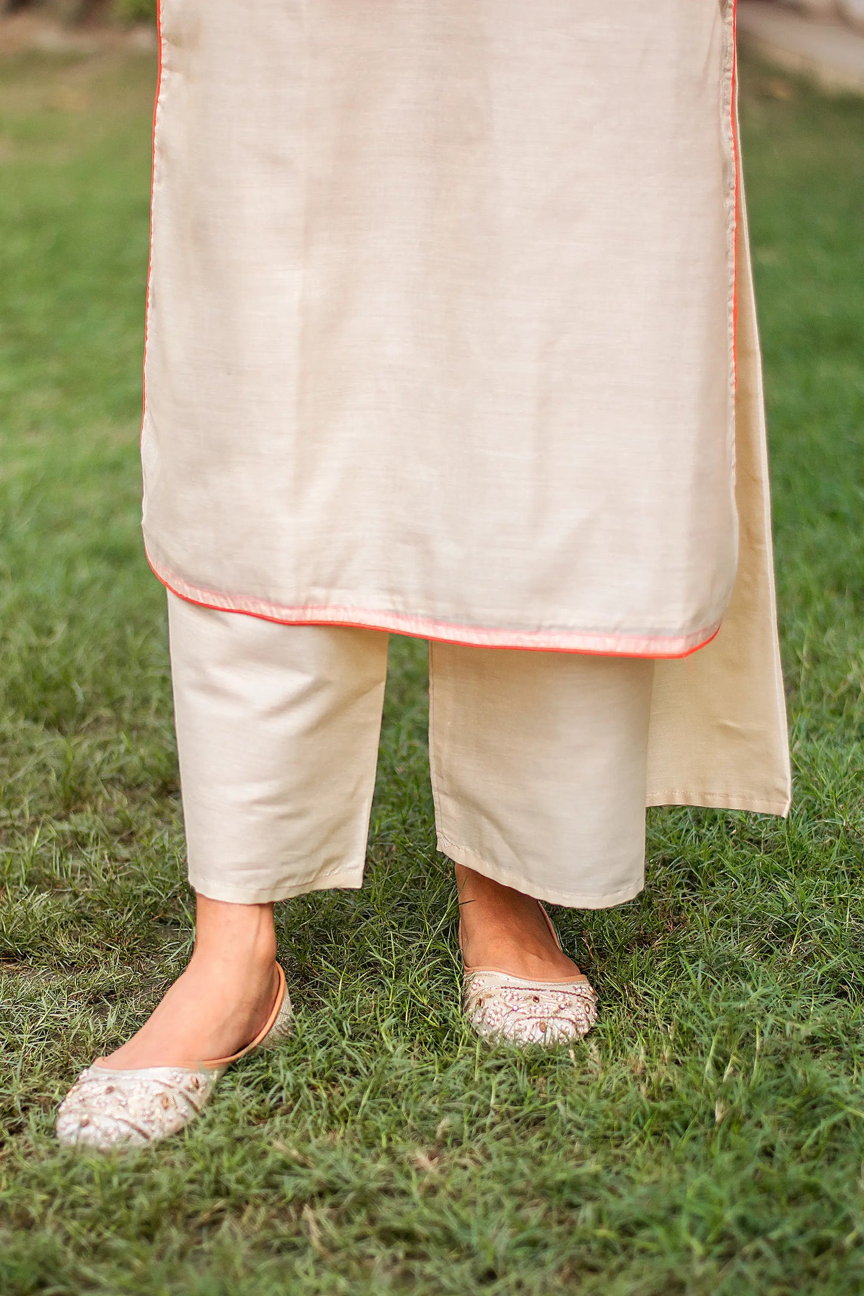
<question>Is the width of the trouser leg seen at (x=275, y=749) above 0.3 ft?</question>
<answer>Yes.</answer>
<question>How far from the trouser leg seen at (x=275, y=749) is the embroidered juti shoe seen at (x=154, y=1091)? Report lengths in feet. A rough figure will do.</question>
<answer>Roughly 1 ft.</answer>
